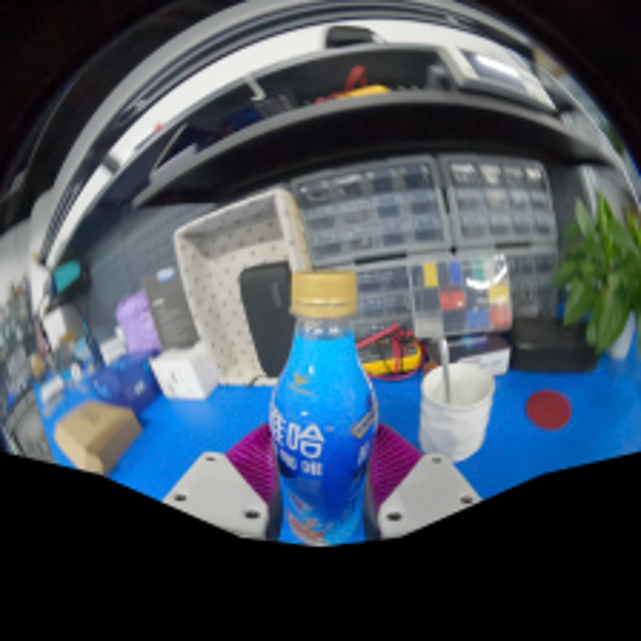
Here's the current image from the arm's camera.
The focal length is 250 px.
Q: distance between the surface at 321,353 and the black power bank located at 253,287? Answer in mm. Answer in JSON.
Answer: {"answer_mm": 348}
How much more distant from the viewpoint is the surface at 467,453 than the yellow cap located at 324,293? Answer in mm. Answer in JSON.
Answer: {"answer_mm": 120}
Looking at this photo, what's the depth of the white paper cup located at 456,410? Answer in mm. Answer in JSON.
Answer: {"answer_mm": 192}
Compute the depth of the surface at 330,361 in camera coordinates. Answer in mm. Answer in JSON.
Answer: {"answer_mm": 98}
